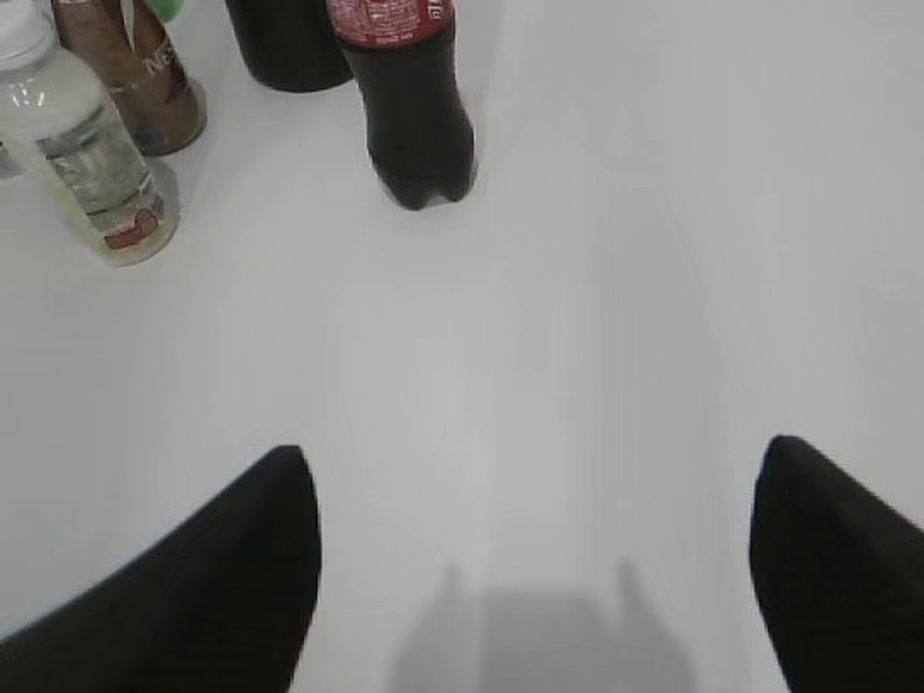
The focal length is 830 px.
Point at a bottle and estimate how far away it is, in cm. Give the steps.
Location: (61, 128)
Endpoints: (19, 164), (110, 100)
Span in pixels = sqrt((110 - 19)^2 + (164 - 100)^2) = 111 px
Physical span: about 5.2 cm
Distance from the camera = focal length * physical span / span in pixels = 830 * 5.2 / 111 = 38.9 cm
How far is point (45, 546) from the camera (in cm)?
36.6
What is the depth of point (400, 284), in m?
0.441
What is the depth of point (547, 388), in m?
0.398
